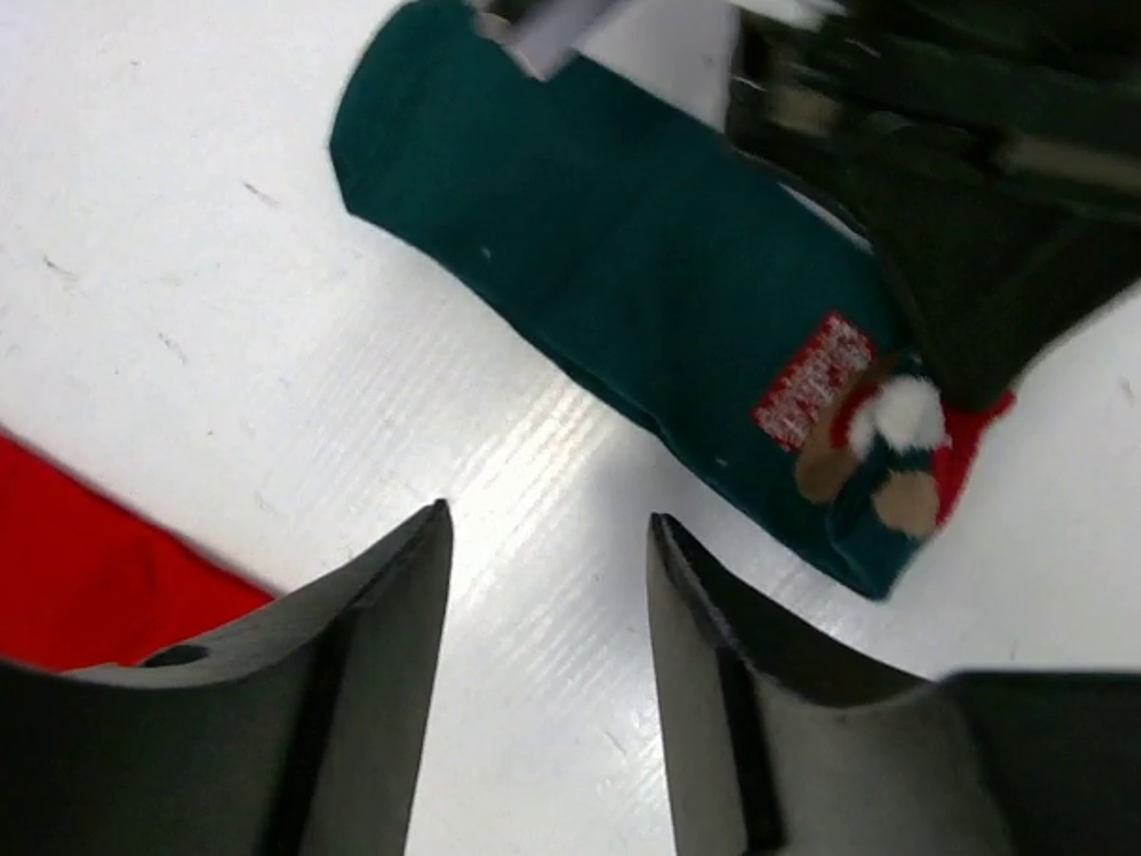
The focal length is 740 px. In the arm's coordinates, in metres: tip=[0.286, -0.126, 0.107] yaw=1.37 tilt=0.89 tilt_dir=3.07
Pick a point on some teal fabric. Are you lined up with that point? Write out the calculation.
Teal fabric: at (632, 247)
Where the gripper would land if lowered vertically: (609, 491)
Error right in the image ~ 0.009 m
Error up in the image ~ 0.077 m
Image right, in the arm's axes = (cos(yaw), sin(yaw)) = (cos(1.37), sin(1.37)) = (0.199, 0.980)
Image up, in the arm's axes = (-sin(yaw), cos(yaw)) = (-0.980, 0.199)
Move = error right * image right + error up * image up = 0.009 * (0.199, 0.980) + 0.077 * (-0.980, 0.199) = (-0.074, 0.024) m
Target = tip + move = (0.286, -0.126) + (-0.074, 0.024) = (0.212, -0.102) m
Length of the move = sqrt((-0.074)**2 + 0.024**2) = 0.078 m
Lined up (within 0.02 m)? 0.078 >= 0.02, so no
